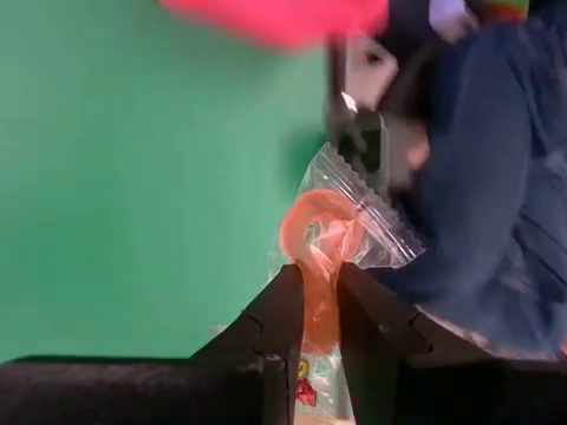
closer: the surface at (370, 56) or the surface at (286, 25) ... The surface at (286, 25)
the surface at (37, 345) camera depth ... 0.17 meters
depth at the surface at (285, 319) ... 0.07 meters
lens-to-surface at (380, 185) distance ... 0.25 meters
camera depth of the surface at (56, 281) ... 0.18 meters
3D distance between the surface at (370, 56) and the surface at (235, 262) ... 0.18 meters
